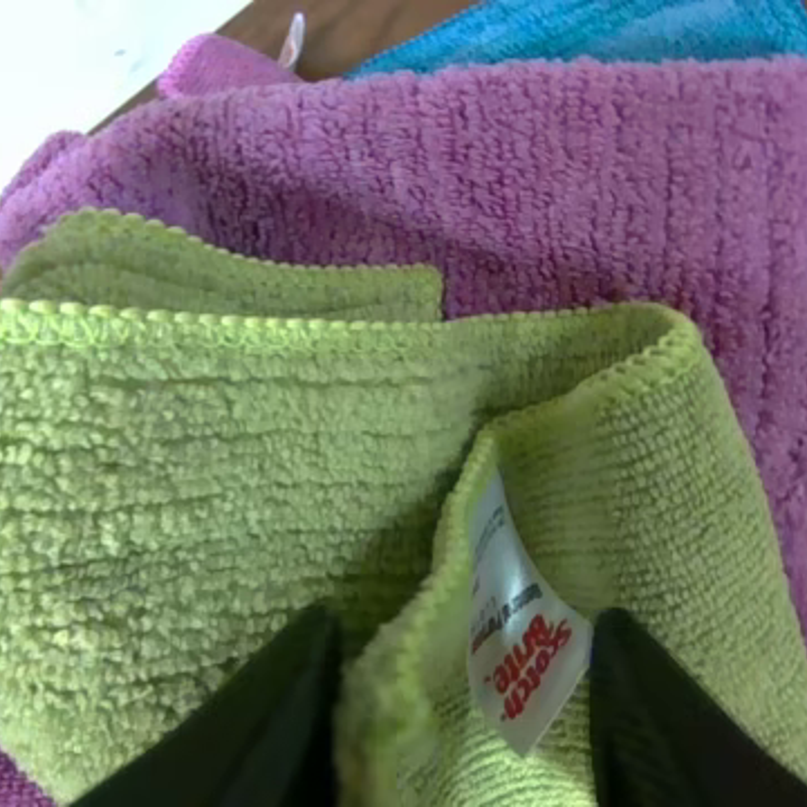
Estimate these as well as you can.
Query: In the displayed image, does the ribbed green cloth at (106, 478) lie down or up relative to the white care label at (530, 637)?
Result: up
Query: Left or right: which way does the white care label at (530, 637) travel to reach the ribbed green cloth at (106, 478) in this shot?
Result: left
